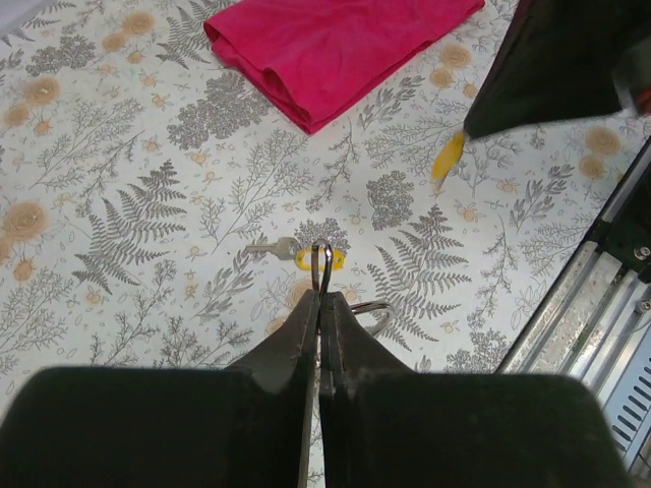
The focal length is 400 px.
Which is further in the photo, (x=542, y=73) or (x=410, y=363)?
(x=410, y=363)

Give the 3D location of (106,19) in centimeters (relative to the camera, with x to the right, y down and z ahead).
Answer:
(-28.9, -30.0, 50.9)

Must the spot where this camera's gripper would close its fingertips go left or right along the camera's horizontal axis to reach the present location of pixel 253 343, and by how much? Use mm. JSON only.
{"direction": "left", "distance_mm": 67}

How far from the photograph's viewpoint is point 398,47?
1.542 feet

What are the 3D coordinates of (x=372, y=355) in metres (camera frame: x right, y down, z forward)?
(0.010, 0.023, 0.085)

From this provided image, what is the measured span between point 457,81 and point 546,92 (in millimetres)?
305

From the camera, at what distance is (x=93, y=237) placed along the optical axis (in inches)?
16.13

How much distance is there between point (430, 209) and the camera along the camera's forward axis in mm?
425

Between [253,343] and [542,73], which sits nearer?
[542,73]

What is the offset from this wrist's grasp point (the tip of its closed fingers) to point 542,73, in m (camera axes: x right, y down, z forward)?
(0.111, -0.107, 0.047)

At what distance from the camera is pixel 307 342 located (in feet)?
0.304

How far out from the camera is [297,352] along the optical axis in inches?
3.37

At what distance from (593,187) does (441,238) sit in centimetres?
18.8

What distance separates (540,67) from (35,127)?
1.700 feet

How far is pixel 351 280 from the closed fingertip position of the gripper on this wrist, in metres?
0.251

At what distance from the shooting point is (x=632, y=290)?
1.307 ft

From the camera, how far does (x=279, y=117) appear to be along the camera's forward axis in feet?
1.514

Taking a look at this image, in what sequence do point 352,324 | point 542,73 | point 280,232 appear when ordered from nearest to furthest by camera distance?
point 352,324, point 542,73, point 280,232

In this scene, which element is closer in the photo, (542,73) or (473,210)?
(542,73)

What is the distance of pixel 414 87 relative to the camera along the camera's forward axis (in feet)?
1.568

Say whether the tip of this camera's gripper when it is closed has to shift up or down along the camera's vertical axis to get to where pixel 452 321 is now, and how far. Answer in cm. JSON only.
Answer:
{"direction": "down", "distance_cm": 5.2}

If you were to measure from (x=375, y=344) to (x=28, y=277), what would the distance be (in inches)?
17.14

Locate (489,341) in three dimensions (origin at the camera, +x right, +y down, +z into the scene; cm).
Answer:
(15.6, 8.8, 38.0)

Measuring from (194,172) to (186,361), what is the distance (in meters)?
0.202

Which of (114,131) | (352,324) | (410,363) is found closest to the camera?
(352,324)

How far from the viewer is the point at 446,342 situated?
1.244ft

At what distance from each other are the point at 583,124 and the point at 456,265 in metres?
0.246
